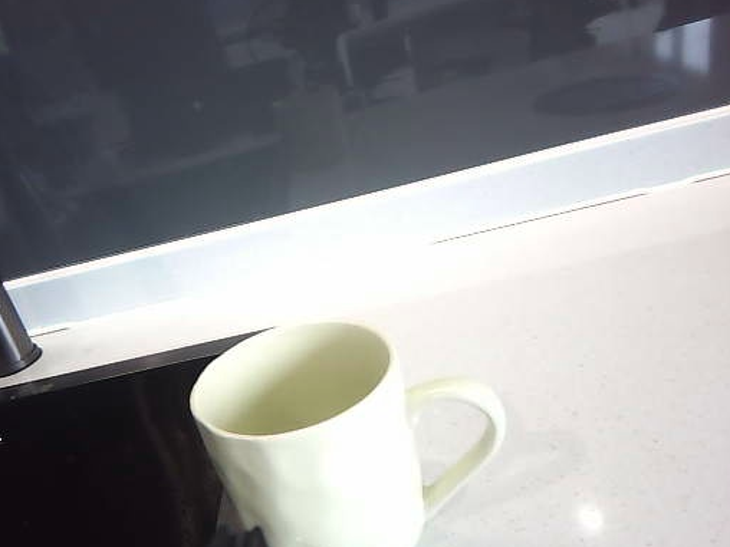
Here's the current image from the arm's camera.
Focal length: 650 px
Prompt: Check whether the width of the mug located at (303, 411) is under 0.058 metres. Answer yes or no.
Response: No.

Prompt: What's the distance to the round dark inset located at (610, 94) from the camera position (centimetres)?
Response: 56.7 centimetres.

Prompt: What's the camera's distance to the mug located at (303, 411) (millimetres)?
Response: 314 millimetres.

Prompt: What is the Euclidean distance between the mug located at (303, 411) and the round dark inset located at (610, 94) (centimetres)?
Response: 43.3 centimetres.

